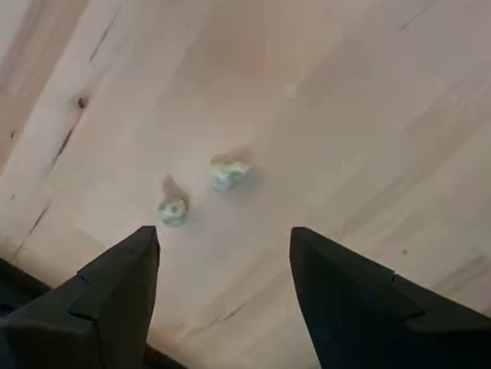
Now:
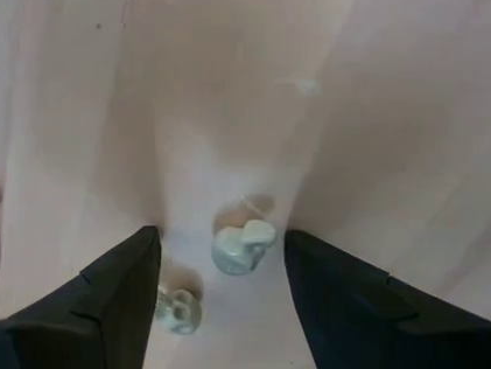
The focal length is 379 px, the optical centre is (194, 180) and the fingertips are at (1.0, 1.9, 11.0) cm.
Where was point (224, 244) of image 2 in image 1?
[216, 171]
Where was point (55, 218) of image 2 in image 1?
[115, 129]
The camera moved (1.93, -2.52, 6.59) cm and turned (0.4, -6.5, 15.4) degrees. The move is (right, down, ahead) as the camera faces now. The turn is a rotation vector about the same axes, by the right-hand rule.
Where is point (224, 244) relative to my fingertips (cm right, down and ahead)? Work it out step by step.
Same point in image 1: (216, 171)
Lens distortion: small
Corrected for the turn = (216, 171) rotated by (-0.4, 6.5, -15.4) degrees = (256, 162)
Shift in y = 162 - 244 = -82 px
Pixels from centre = 162 - 180 = -18 px
Depth = (focal length · move down - pixels from centre · move ahead) / shift = (379 · (-2.52) - (-18) · 6.59) / (-82) = (-955.08 - (-118.62)) / (-82) = -836.46 / (-82) = 10.2 cm
Right of the camera = (x - centre x) · depth / focal length = (224 - 194) · 10.2 / 379 = 0.8 cm
Down from the camera = (y - centre y) · depth / focal length = (244 - 180) · 10.2 / 379 = 1.7 cm
From the fingertips = (right, down, depth) - fingertips = (0.8, 1.7, 10.2) - (1.0, 1.9, 11.0) = (-0.2, -0.2, -0.8) cm
Would the fingertips close on that exact spot? yes
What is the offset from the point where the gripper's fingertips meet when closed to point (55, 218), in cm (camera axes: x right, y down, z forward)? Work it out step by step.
Same point in image 1: (115, 129)
Lens distortion: small
Corrected for the turn = (115, 129) rotated by (-0.4, 6.5, -15.4) degrees = (148, 149)
Shift in x = 148 - 55 = 93 px
Pixels from centre = 148 - 194 = -46 px
Depth = (focal length · move right - pixels from centre · move ahead) / shift = (379 · 1.93 - (-46) · 6.59) / 93 = (731.47 - (-303.14)) / 93 = 1034.61 / 93 = 11.1 cm
Right of the camera = (x - centre x) · depth / focal length = (55 - 194) · 11.1 / 379 = -4.1 cm
Down from the camera = (y - centre y) · depth / focal length = (218 - 180) · 11.1 / 379 = 1.1 cm
From the fingertips = (right, down, depth) - fingertips = (-4.1, 1.1, 11.1) - (1.0, 1.9, 11.0) = (-5.1, -0.8, 0.1) cm
Would the fingertips close on that exact spot? no
